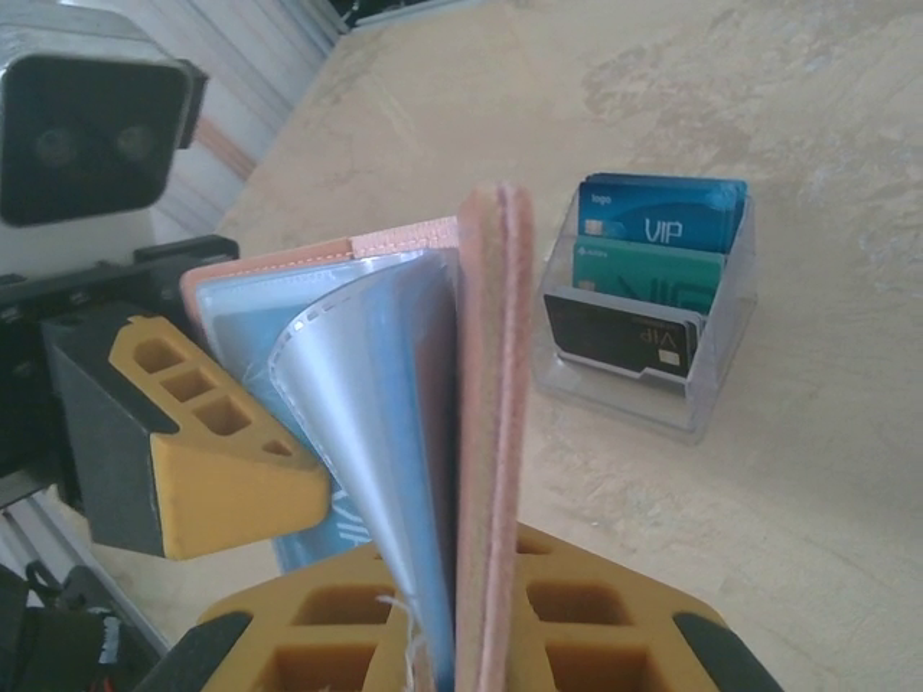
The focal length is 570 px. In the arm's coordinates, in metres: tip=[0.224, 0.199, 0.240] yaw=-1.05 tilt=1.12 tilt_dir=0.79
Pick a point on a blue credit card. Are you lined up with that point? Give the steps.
Blue credit card: at (655, 209)
Where the gripper would land, going straight down: (707, 657)
Error right in the image ≈ 0.031 m, after correcting for the viewing angle (in raw pixels, the point is left of the landing spot)
Error up in the image ≈ 0.211 m
Image right, in the arm's axes = (cos(yaw), sin(yaw)) = (cos(-1.05), sin(-1.05)) = (0.498, -0.867)
Image up, in the arm's axes = (-sin(yaw), cos(yaw)) = (0.867, 0.498)
Move = error right × image right + error up × image up = 0.031 × (0.498, -0.867) + 0.211 × (0.867, 0.498) = (0.198, 0.078) m
Goal = tip + move = (0.224, 0.199) + (0.198, 0.078) = (0.422, 0.277) m
Distance to move = √(0.198² + 0.078²) = 0.213 m
Lined up (within 0.02 m)? 0.213 ≥ 0.02, so no
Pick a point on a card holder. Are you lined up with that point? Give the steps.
Card holder: at (658, 378)
Where the gripper would land, going straight down: (707, 657)
Error right in the image ≈ 0.008 m, after correcting for the viewing angle (in raw pixels, the point is left of the landing spot)
Error up in the image ≈ 0.129 m
Image right, in the arm's axes = (cos(yaw), sin(yaw)) = (cos(-1.05), sin(-1.05)) = (0.498, -0.867)
Image up, in the arm's axes = (-sin(yaw), cos(yaw)) = (0.867, 0.498)
Move = error right × image right + error up × image up = 0.008 × (0.498, -0.867) + 0.129 × (0.867, 0.498) = (0.116, 0.057) m
Goal = tip + move = (0.224, 0.199) + (0.116, 0.057) = (0.340, 0.256) m
Distance to move = √(0.116² + 0.057²) = 0.129 m
Lined up (within 0.02 m)? 0.129 ≥ 0.02, so no
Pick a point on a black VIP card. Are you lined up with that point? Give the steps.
Black VIP card: at (632, 342)
Where the gripper would land, going straight down: (707, 657)
Error right in the image ≈ 0.001 m
Error up in the image ≈ 0.148 m
Image right, in the arm's axes = (cos(yaw), sin(yaw)) = (cos(-1.05), sin(-1.05)) = (0.498, -0.867)
Image up, in the arm's axes = (-sin(yaw), cos(yaw)) = (0.867, 0.498)
Move = error right × image right + error up × image up = 0.001 × (0.498, -0.867) + 0.148 × (0.867, 0.498) = (0.129, 0.073) m
Goal = tip + move = (0.224, 0.199) + (0.129, 0.073) = (0.353, 0.272) m
Distance to move = √(0.129² + 0.073²) = 0.148 m
Lined up (within 0.02 m)? 0.148 ≥ 0.02, so no
